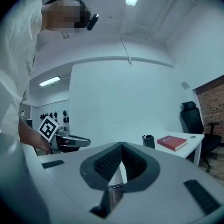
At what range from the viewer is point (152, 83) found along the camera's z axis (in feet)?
3.079

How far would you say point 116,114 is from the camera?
85.3 cm

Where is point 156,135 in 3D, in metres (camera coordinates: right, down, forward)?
(0.595, 0.322, 0.739)

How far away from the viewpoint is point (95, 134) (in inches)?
32.06

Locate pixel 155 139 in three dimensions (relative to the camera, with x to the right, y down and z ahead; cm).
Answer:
(48.3, 31.7, 60.8)

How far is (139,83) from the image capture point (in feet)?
3.065

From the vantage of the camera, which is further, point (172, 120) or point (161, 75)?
point (161, 75)

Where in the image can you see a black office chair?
(191, 117)

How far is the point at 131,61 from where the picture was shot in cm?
101.2

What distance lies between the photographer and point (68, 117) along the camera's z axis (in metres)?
2.592

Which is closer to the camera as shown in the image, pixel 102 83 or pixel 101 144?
pixel 101 144

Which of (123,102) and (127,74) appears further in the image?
(127,74)

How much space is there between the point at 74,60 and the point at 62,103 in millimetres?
2368

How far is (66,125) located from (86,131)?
93.65 inches

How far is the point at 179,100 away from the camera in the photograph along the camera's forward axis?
2.938ft

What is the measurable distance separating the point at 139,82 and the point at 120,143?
1.066 meters

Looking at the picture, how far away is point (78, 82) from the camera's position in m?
0.931

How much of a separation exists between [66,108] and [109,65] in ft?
8.655

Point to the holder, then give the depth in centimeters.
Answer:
(147, 141), 46.2 centimeters
